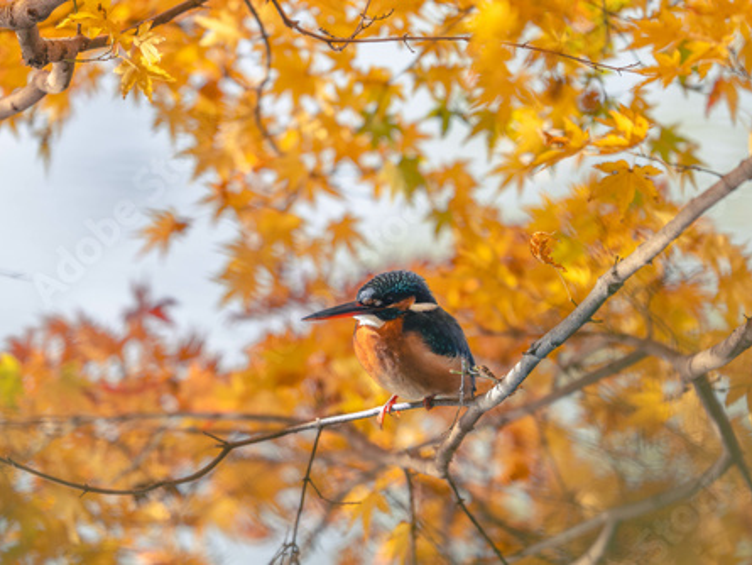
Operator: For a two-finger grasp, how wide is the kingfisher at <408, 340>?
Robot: Approximately 5.3 cm.
